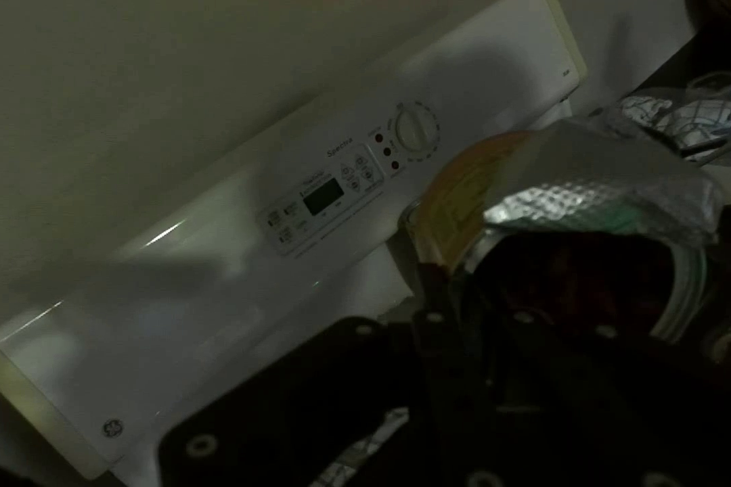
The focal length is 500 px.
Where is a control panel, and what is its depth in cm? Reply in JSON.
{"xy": [321, 196], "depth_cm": 52.8}
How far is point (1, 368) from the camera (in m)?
0.411
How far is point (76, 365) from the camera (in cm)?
43.7
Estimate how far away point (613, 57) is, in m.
1.099
